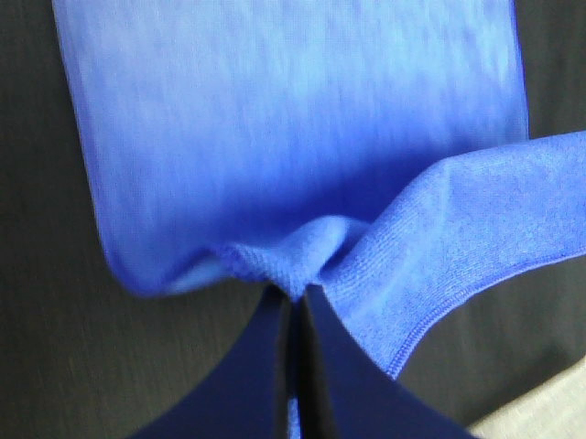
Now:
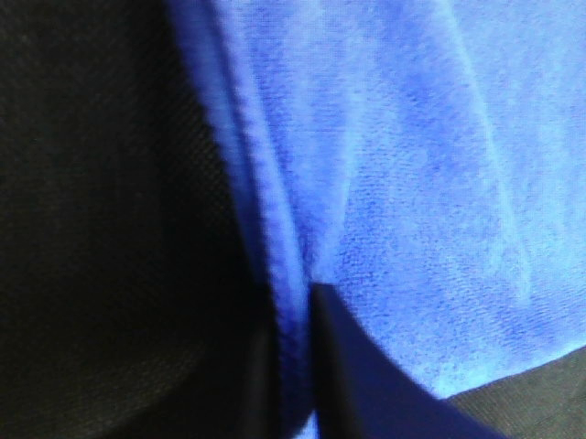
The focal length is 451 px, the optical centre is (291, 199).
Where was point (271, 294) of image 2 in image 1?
moved
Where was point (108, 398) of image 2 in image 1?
on the gripper
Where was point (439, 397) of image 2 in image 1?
on the gripper
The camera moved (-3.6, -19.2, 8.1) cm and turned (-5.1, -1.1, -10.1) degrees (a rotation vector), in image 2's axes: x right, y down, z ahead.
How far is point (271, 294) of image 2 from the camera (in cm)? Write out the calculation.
Same point in image 1: it moved, so can't triangulate
Depth by eye: about 10.1 cm
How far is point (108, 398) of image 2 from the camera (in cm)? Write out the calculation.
Same point in image 1: it moves with the camera, so can't triangulate
Depth by eye: about 6.9 cm
